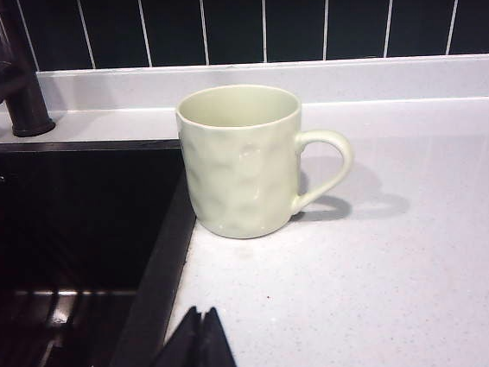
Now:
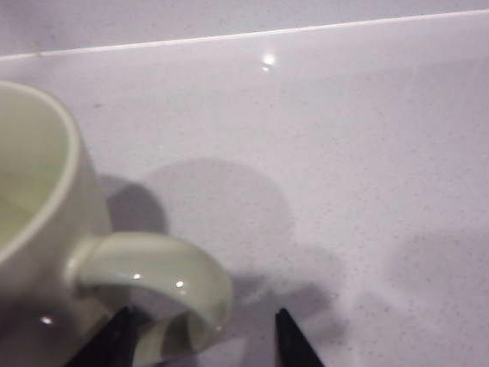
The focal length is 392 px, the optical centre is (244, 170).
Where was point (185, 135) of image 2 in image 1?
[316, 146]
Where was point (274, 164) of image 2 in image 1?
[370, 161]
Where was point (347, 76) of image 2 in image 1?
[424, 126]
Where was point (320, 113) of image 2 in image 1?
[403, 142]
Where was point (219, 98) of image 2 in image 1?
[336, 132]
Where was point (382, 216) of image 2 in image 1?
[436, 187]
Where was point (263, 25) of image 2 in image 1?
[366, 97]
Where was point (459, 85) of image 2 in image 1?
out of view
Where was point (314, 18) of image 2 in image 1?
[403, 94]
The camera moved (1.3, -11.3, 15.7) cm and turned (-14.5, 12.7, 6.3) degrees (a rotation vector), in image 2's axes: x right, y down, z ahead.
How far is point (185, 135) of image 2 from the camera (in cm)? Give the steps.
In image 1: (316, 146)
Lens distortion: small
With the camera's turn undone = (316, 146) rotated by (14.5, -12.7, -6.3) degrees = (221, 40)
Shift in y = 40 - 135 = -95 px
Pixels from centre = 40 - 170 = -130 px
Depth = (focal length · move down - pixels from centre · move ahead) / shift = (392 · (-11.3) - (-130) · 15.7) / (-95) = (-4429.6 - (-2041)) / (-95) = -2388.6 / (-95) = 25.1 cm
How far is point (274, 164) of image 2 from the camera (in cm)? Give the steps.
In image 1: (370, 161)
Lens distortion: small
With the camera's turn undone = (370, 161) rotated by (14.5, -12.7, -6.3) degrees = (275, 52)
Shift in y = 52 - 164 = -112 px
Pixels from centre = 52 - 170 = -118 px
Depth = (focal length · move down - pixels from centre · move ahead) / shift = (392 · (-11.3) - (-118) · 15.7) / (-112) = (-4429.6 - (-1852.6)) / (-112) = -2577 / (-112) = 23.0 cm
